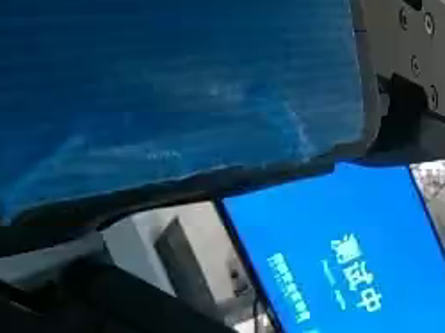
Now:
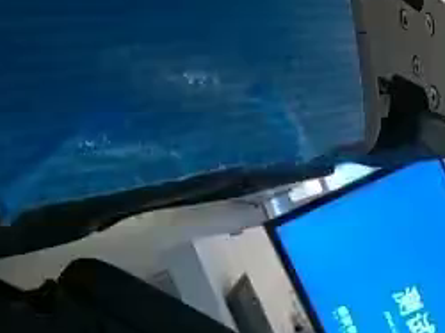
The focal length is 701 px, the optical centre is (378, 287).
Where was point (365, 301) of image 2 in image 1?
[301, 249]
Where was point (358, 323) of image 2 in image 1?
[294, 270]
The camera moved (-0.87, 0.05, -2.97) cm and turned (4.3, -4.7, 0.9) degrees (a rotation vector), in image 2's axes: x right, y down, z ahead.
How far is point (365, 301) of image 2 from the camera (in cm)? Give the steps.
In image 1: (301, 249)
Lens distortion: small
Corrected for the turn = (301, 249) rotated by (-4.3, 4.7, -0.9) degrees = (359, 302)
Disparity in x = 359 - 365 = -6 px, too small to triangulate
Depth by eye ≈ 128.1 cm
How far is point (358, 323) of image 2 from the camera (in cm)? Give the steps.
In image 1: (294, 270)
Lens distortion: small
Corrected for the turn = (294, 270) rotated by (-4.3, 4.7, -0.9) degrees = (352, 323)
Disparity in x = 352 - 358 = -6 px, too small to triangulate
Depth by eye ≈ 127.5 cm
